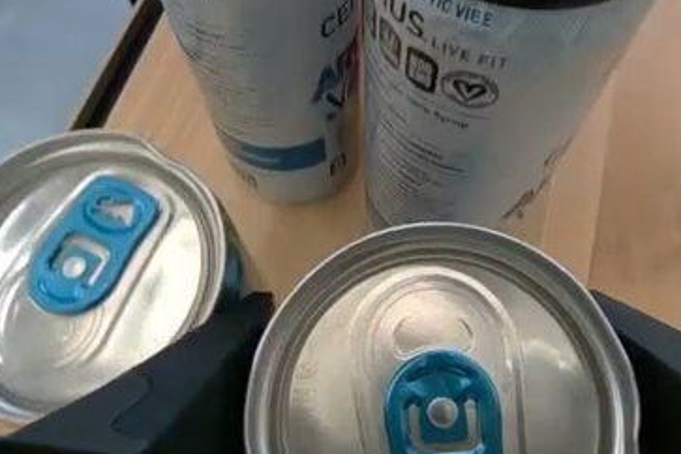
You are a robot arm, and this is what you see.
Operator: Tell me the gap between the fingertips and the slim can at (443, 411).
Robot: 27mm
